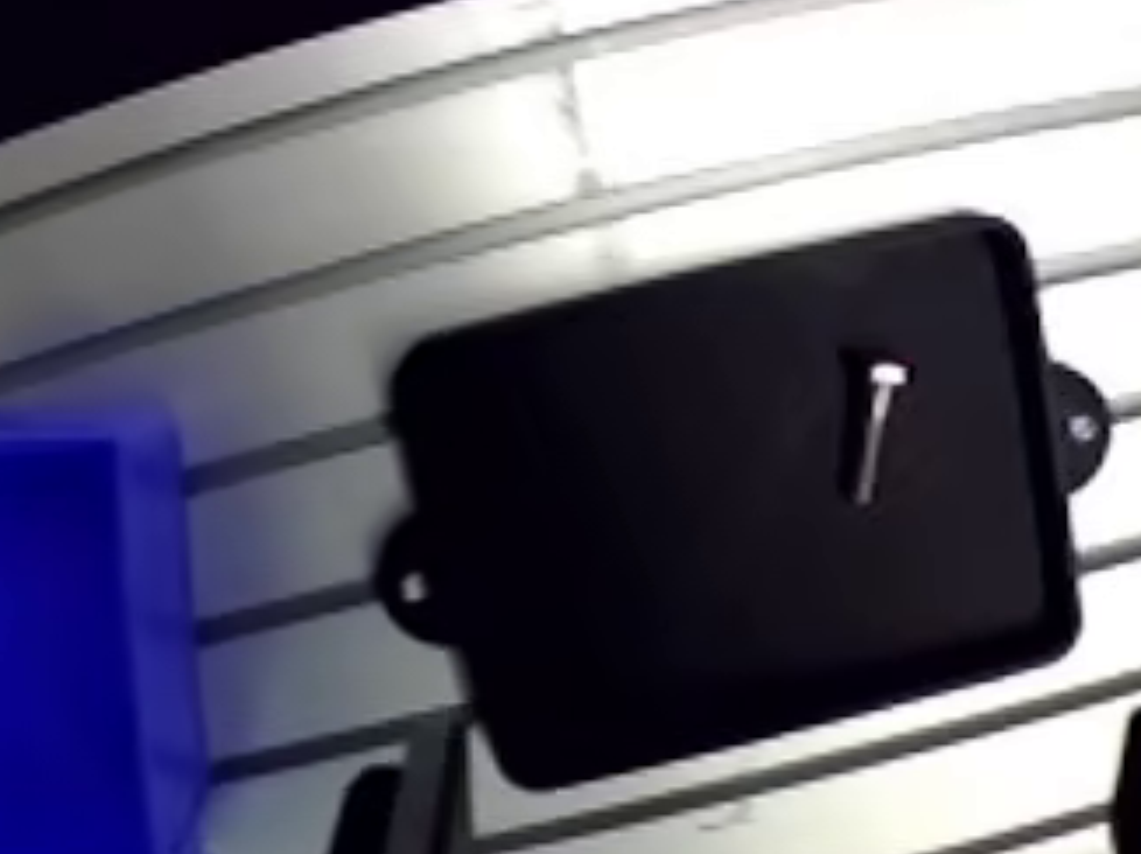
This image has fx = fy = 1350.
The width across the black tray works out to 15.1 cm.
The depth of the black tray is 43.1 cm.
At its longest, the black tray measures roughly 24.0 cm.
